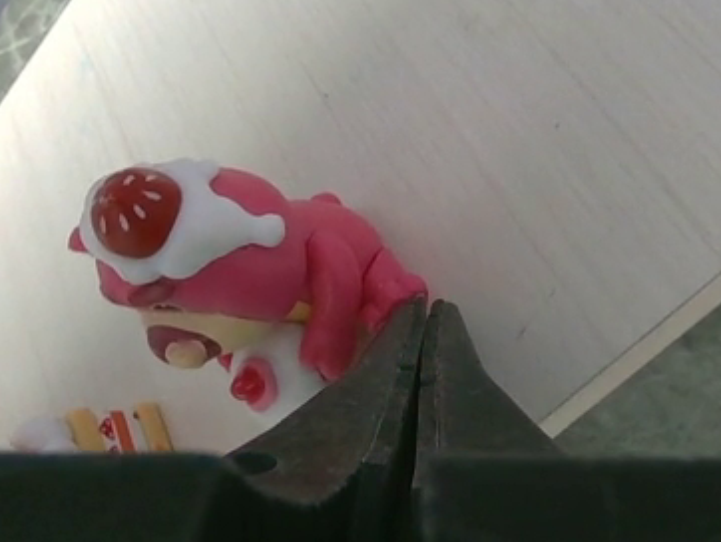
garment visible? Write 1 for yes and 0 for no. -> 0
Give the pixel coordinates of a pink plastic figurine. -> column 226, row 268
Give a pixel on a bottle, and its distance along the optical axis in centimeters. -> The camera can't see the bottle from here.
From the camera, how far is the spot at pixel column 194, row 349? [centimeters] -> Approximately 15.2 centimeters.
